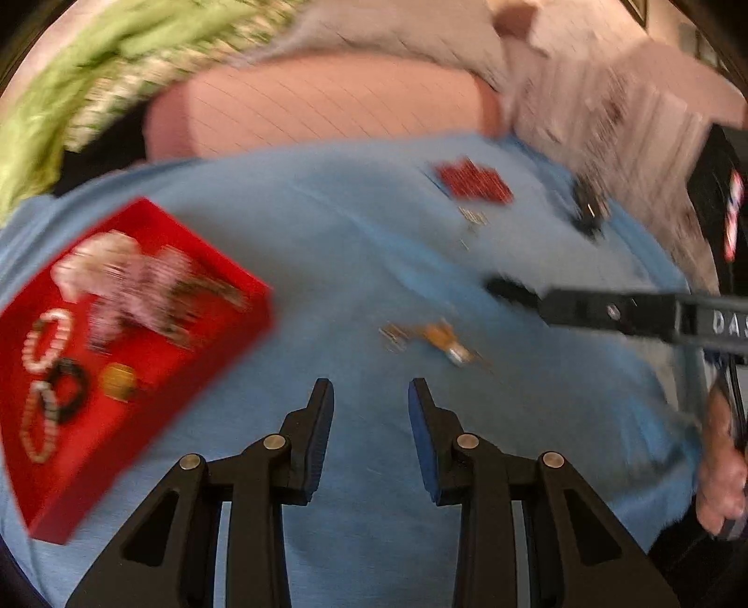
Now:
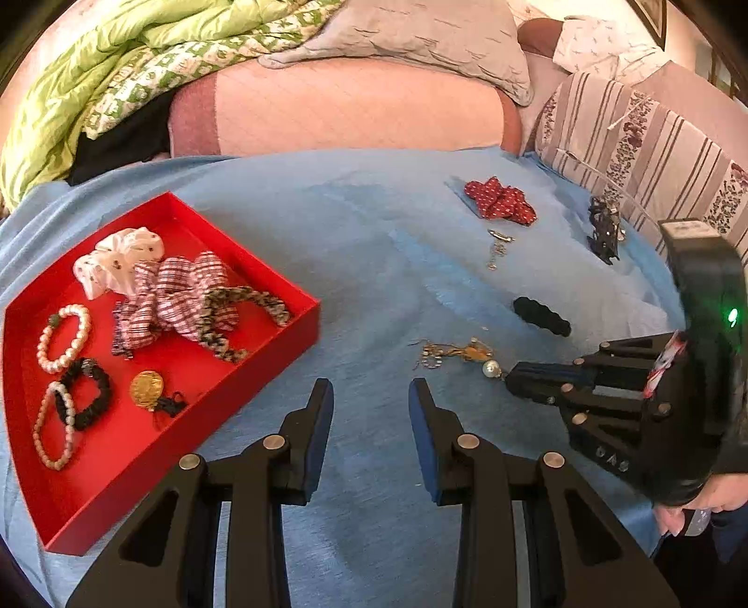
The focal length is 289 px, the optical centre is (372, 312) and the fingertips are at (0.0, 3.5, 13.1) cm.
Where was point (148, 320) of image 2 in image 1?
[121, 317]
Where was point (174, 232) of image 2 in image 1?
[145, 233]
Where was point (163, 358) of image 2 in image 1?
[133, 352]
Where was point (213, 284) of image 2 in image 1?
[179, 279]
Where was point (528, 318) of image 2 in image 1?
[500, 299]
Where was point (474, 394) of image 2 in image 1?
[440, 379]
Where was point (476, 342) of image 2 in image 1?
[442, 324]
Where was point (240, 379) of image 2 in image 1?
[199, 365]
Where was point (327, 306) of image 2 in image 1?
[282, 293]
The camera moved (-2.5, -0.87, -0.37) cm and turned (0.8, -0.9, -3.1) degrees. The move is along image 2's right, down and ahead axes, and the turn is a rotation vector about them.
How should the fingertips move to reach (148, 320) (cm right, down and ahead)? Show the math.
In image 1: (121, 317)
Lens distortion: too large to triangulate
Estimated depth ≈ 13.4 cm
Right of the camera ≈ -13.3 cm
Down from the camera ≈ 0.5 cm
From the fingertips = (right, down, depth) − fingertips = (-13.3, 0.5, 13.4) − (0.0, 3.5, 13.1) = (-13.3, -3.0, 0.3) cm
Between the fingers? no
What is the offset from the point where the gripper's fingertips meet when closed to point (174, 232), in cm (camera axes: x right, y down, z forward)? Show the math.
In image 1: (145, 233)
Lens distortion: too large to triangulate
Estimated depth ≈ 23.4 cm
Right of the camera ≈ -20.1 cm
Down from the camera ≈ -8.2 cm
From the fingertips = (right, down, depth) − fingertips = (-20.1, -8.2, 23.4) − (0.0, 3.5, 13.1) = (-20.1, -11.7, 10.3) cm
Between the fingers? no
